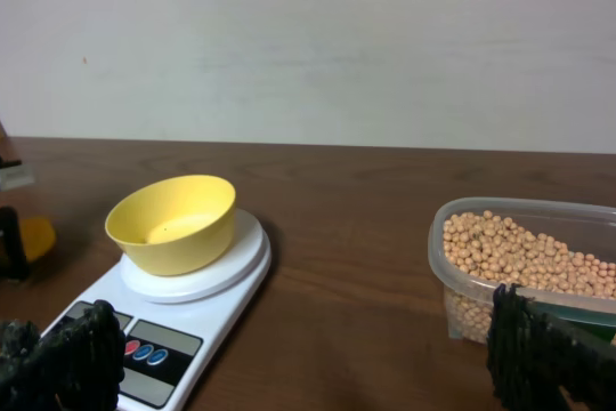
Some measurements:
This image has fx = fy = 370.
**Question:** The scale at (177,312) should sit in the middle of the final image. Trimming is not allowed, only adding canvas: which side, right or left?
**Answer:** Left.

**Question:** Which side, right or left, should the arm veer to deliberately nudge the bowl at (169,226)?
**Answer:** Left.

